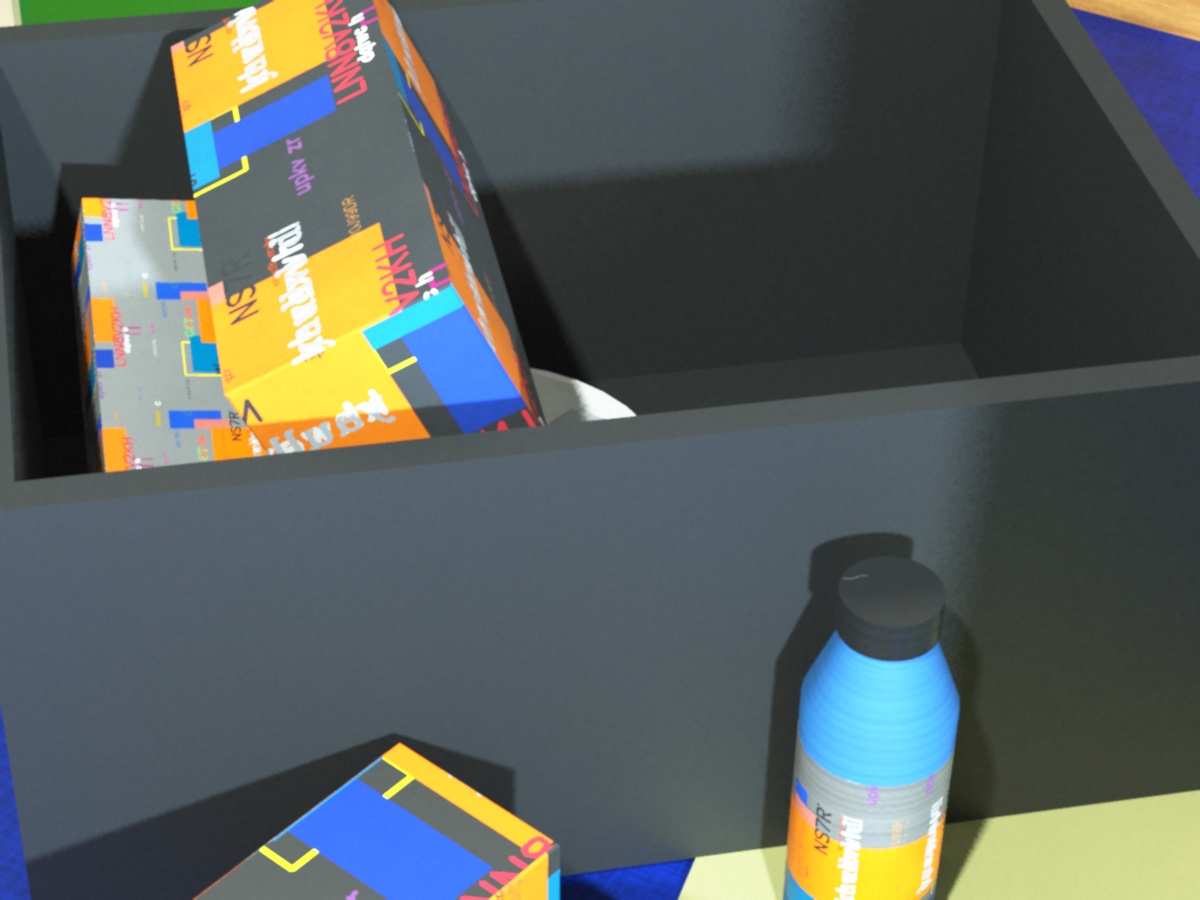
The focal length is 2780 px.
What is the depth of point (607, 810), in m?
0.86
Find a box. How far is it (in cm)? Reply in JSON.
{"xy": [343, 234], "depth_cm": 80.8}
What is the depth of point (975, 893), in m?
0.87
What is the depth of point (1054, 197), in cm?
96.9
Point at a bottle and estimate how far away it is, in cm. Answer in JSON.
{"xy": [874, 742], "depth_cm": 78.4}
